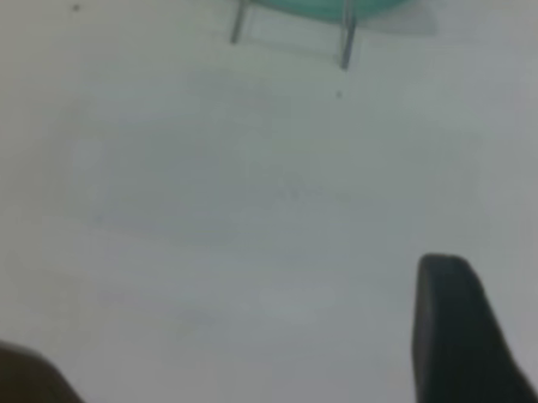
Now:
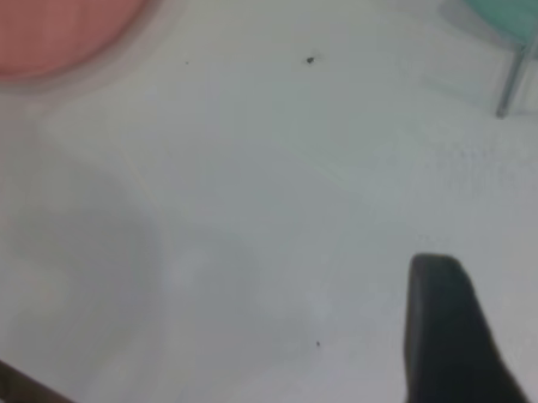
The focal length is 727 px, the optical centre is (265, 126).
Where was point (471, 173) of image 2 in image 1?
[215, 82]
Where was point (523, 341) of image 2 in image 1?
[261, 191]
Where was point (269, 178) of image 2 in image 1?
[45, 97]
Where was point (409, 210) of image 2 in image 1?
[168, 111]
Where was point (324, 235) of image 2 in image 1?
[98, 136]
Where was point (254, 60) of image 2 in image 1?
[25, 9]
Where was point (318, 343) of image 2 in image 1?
[97, 217]
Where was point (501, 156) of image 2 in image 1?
[236, 69]
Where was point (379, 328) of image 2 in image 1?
[149, 197]
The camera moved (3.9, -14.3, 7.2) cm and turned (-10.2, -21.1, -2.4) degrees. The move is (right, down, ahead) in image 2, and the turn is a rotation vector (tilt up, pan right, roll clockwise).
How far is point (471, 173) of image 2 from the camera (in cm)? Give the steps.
In image 1: (215, 82)
Lens distortion: small
Without the rotation = (215, 82) rotated by (10.2, 21.1, 2.4) degrees = (498, -54)
Parallax in y = -54 − 173 = -227 px
Pixels from centre = -54 − 126 = -180 px
Depth = (focal length × move down − pixels from centre × move ahead) / parallax = (727 × (-14.3) − (-180) × 7.2) / (-227) = (-10396.1 − (-1296)) / (-227) = -9100.1 / (-227) = 40.1 cm
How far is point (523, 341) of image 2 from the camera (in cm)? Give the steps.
In image 1: (261, 191)
Lens distortion: small
Without the rotation = (261, 191) rotated by (10.2, 21.1, 2.4) degrees = (541, 65)
Parallax in y = 65 − 341 = -276 px
Pixels from centre = 65 − 126 = -61 px
Depth = (focal length × move down − pixels from centre × move ahead) / parallax = (727 × (-14.3) − (-61) × 7.2) / (-276) = (-10396.1 − (-439.2)) / (-276) = -9956.9 / (-276) = 36.1 cm
